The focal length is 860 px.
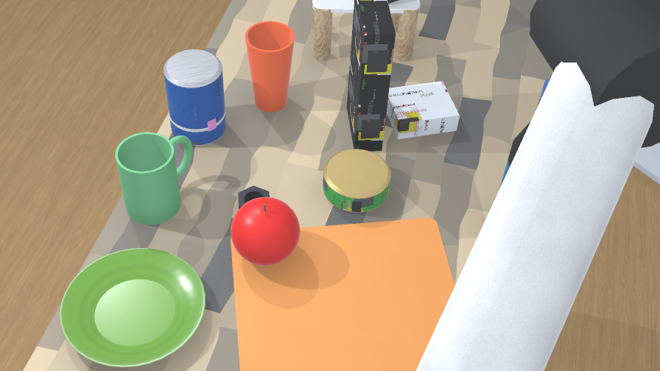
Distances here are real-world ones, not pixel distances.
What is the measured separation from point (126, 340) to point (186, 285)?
0.090 m

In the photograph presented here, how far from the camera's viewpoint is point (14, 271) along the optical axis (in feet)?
6.421

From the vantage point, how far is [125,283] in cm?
98.6

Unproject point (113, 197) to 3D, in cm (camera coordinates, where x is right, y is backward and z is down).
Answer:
(-53.4, -212.0, 3.0)

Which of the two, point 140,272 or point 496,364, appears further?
point 140,272

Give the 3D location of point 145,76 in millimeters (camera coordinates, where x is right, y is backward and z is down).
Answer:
(-522, -2431, -310)

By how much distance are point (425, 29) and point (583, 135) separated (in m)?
1.036

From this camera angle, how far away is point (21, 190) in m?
2.124

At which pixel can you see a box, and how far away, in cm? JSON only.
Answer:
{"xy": [370, 73], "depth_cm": 105.0}

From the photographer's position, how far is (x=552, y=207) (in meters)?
0.322

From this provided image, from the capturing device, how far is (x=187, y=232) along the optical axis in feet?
3.433

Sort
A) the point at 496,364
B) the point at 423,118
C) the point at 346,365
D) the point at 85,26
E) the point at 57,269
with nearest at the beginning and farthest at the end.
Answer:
the point at 496,364
the point at 346,365
the point at 423,118
the point at 57,269
the point at 85,26

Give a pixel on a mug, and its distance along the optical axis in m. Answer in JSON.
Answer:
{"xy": [154, 186], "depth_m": 1.004}

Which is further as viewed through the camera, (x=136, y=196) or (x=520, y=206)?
(x=136, y=196)

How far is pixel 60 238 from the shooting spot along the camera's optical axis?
2.028 m

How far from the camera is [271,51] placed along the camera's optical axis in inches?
43.54

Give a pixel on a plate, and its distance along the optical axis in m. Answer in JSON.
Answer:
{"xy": [132, 307], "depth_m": 0.965}

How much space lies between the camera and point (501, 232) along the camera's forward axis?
32.6 centimetres

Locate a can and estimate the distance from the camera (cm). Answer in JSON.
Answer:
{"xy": [356, 180], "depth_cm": 106.7}

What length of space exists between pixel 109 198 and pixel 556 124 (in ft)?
6.215

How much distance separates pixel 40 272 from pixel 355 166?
1.138 meters
